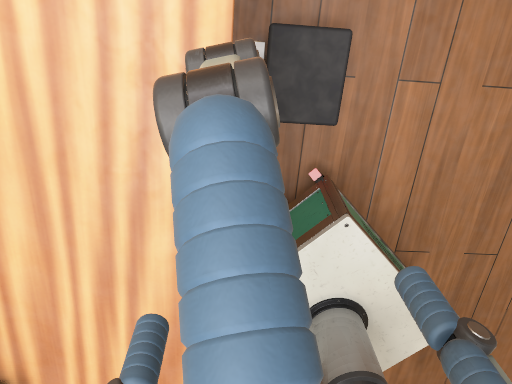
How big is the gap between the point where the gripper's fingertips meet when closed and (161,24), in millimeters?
270

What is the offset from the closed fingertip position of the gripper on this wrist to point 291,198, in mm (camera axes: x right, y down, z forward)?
(114, 1, 1155)

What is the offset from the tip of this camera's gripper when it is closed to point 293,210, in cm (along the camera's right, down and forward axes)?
(11.1, 3.7, 105.2)

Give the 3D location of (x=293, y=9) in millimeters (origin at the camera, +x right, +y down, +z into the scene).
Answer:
(102, -494, 1078)

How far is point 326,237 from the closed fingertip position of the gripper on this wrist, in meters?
0.873

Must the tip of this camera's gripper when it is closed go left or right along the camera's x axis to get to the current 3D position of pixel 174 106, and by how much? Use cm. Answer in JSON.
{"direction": "left", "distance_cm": 1.7}

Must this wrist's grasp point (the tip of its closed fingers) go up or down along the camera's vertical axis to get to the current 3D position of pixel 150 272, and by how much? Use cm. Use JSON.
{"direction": "down", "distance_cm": 7.7}

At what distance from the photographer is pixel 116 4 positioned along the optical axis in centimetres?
35.3

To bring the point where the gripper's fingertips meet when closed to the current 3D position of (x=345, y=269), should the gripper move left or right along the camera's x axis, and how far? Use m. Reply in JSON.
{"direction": "right", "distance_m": 0.236}

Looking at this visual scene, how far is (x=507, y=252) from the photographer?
1.470 meters

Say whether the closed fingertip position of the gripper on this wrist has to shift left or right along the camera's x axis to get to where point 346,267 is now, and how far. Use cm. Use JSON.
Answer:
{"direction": "right", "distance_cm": 23.8}

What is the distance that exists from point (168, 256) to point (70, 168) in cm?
14.6

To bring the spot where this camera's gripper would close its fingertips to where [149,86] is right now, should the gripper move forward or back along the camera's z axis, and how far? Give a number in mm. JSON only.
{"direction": "forward", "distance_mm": 210}

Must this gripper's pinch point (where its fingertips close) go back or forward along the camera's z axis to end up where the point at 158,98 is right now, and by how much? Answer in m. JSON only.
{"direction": "back", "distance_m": 0.116}

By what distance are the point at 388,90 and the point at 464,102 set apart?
0.244 m

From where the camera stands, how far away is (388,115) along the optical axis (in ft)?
4.003

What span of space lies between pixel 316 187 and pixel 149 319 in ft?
3.486

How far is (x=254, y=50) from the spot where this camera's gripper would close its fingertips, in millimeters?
96

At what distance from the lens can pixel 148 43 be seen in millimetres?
368

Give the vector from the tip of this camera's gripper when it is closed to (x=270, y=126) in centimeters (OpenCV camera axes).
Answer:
(-0.3, -3.0, -11.5)
